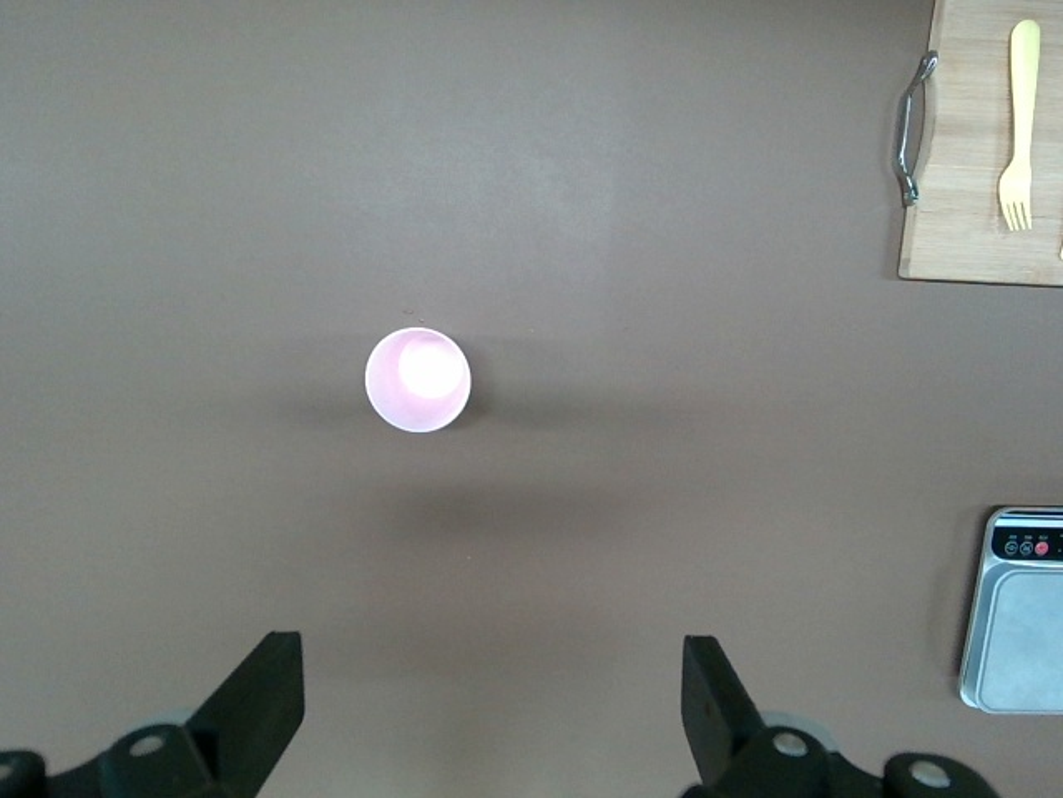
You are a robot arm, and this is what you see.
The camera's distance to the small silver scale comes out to 23 in.
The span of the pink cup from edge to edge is 3 in.
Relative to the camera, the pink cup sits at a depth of 21 in.
